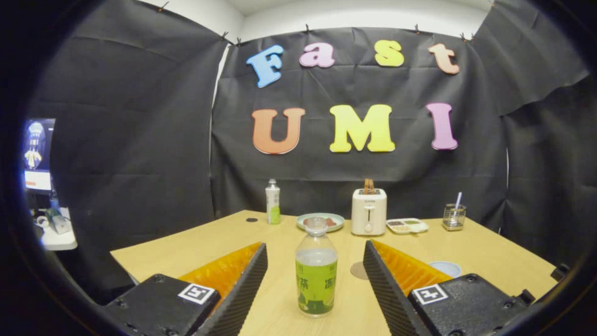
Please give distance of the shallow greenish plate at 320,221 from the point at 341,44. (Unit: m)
1.252

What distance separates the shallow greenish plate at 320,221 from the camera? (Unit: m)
0.244

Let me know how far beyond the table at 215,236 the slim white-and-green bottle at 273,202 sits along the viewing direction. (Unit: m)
0.203

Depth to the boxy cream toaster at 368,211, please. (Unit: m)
0.626

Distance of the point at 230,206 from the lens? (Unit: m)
1.087

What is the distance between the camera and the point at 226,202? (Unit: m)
1.089

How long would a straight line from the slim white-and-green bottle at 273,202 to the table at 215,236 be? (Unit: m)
0.288

